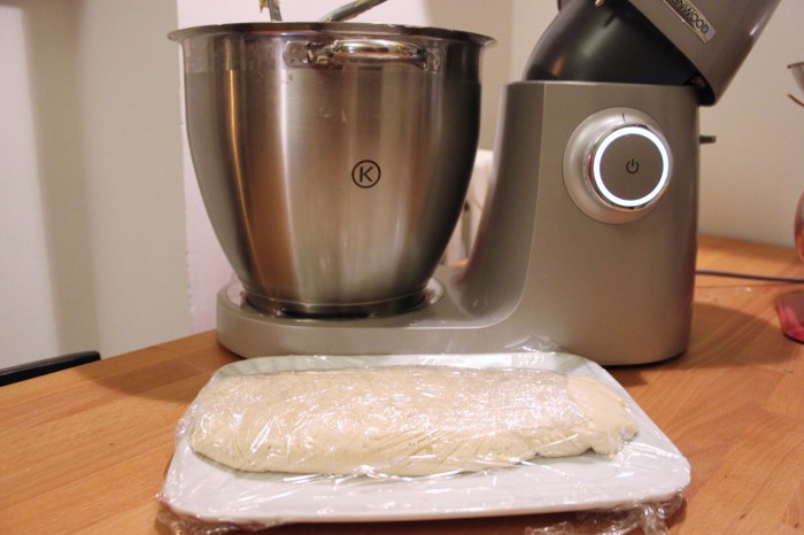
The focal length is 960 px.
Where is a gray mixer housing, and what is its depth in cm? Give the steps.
Pixel: (539, 247)
Opposite edges: (239, 354), (697, 175)
Span in pixels = √((697 - 239)² + (354 - 175)²) = 492 px
True span ≈ 39.3 cm
Depth = focal length × true span / span in pixels = 960 × 39.3 / 492 = 76.7 cm
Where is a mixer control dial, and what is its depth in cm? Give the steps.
Pixel: (617, 165)
Opposite edges: (603, 221), (632, 109)
Span in pixels = √((632 - 603)² + (221 - 109)²) = 116 px
True span ≈ 8.8 cm
Depth = focal length × true span / span in pixels = 960 × 8.8 / 116 = 72.8 cm
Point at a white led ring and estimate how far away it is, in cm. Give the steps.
Pixel: (600, 176)
Opposite edges: (611, 202), (649, 130)
Span in pixels = √((649 - 611)² + (202 - 130)²) = 81 px
True span ≈ 6.3 cm
Depth = focal length × true span / span in pixels = 960 × 6.3 / 81 = 74.7 cm
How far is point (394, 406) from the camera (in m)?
0.64
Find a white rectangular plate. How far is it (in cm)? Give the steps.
Pixel: (433, 495)
Opposite edges: (167, 481), (681, 458)
Span in pixels = √((681 - 167)² + (481 - 458)²) = 515 px
True span ≈ 31.3 cm
Depth = focal length × true span / span in pixels = 960 × 31.3 / 515 = 58.3 cm
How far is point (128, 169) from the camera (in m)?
1.01
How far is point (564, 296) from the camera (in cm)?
76.7
